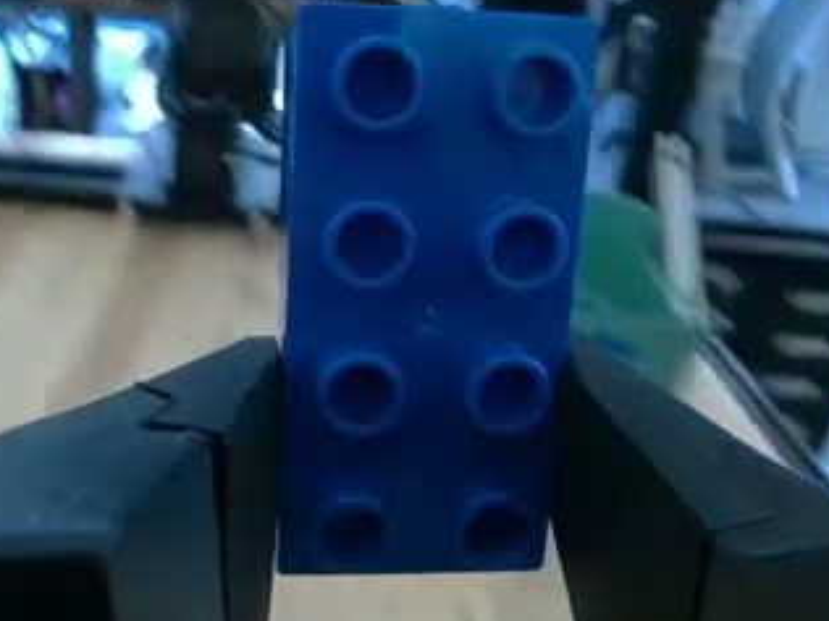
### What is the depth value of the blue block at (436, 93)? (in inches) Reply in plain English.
The distance from the camera to the blue block at (436, 93) comes out to 3.6 inches.

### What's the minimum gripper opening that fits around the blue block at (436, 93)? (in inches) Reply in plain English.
The breadth of the blue block at (436, 93) is about 1.2 inches.

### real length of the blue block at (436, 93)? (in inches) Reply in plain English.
In the real world, the longest dimension of the blue block at (436, 93) is about 2.4 inches.

